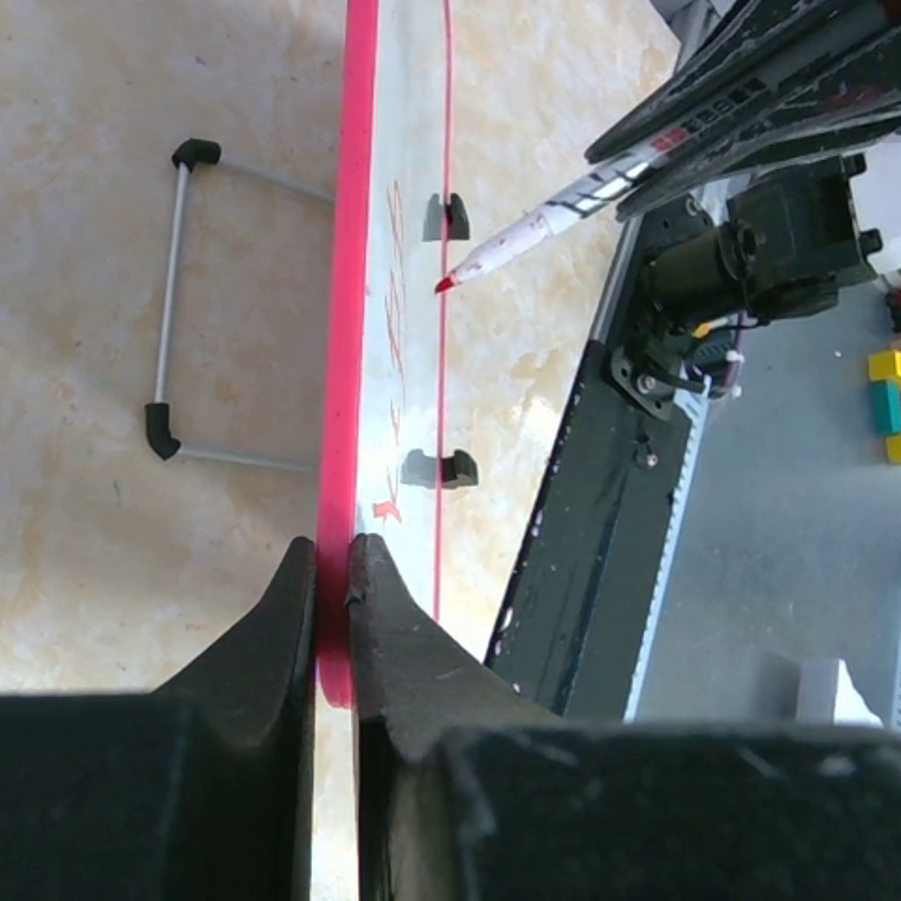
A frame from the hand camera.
the white marker at column 609, row 183 lateral side vs the fingertips	right
fingertip advance needed to reach the white marker at column 609, row 183	0.110 metres
